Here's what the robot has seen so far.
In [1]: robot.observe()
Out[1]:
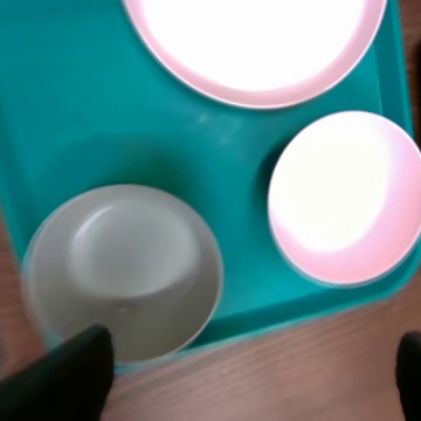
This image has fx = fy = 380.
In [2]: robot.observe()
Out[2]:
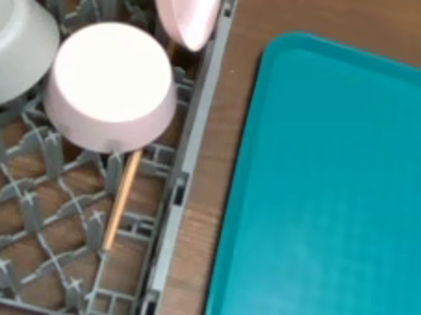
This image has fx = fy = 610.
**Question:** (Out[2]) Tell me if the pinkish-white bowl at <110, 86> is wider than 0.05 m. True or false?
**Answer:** true

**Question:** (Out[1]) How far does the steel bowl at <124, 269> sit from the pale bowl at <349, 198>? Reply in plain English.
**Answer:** The actual distance between the pale bowl at <349, 198> and the steel bowl at <124, 269> is close to 0.180 m.

